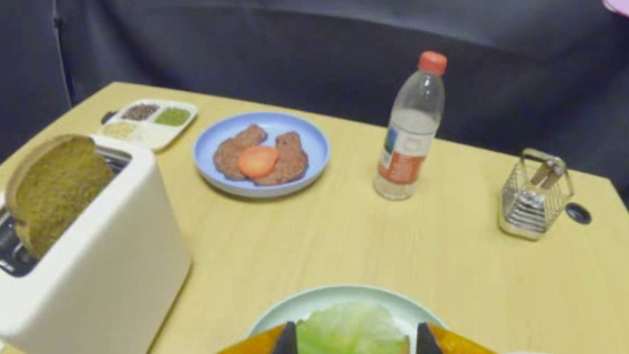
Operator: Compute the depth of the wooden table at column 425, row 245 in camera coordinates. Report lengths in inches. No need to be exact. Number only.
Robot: 17
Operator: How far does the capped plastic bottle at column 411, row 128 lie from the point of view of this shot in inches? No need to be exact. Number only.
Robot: 17
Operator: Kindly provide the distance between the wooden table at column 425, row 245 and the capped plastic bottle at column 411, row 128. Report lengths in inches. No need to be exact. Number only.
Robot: 7
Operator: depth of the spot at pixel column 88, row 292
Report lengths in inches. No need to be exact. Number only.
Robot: 8
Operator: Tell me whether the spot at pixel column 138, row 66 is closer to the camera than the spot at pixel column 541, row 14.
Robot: No
